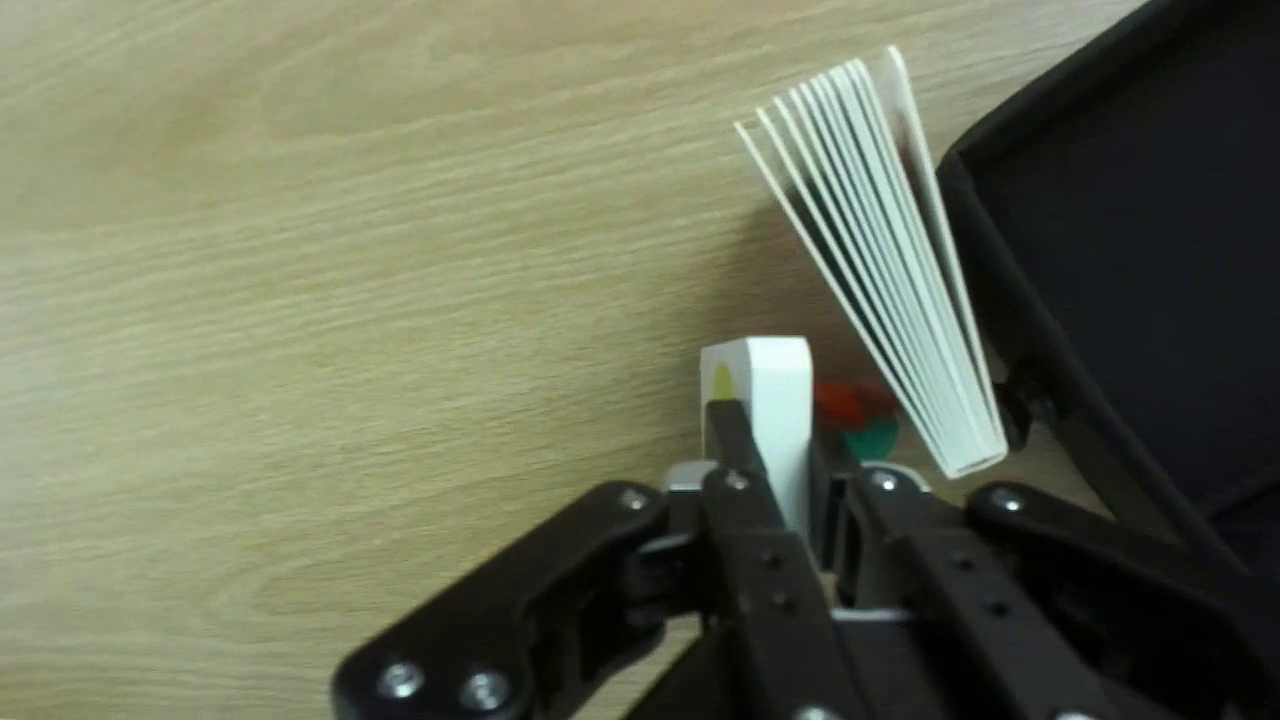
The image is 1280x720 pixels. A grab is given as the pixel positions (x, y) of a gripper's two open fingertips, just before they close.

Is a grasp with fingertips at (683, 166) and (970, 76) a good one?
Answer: Yes

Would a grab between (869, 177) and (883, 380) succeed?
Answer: No

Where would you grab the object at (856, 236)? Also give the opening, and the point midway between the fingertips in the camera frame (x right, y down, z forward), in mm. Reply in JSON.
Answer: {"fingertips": [[776, 307], [982, 248]], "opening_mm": 51, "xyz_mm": [59, -21, 183]}

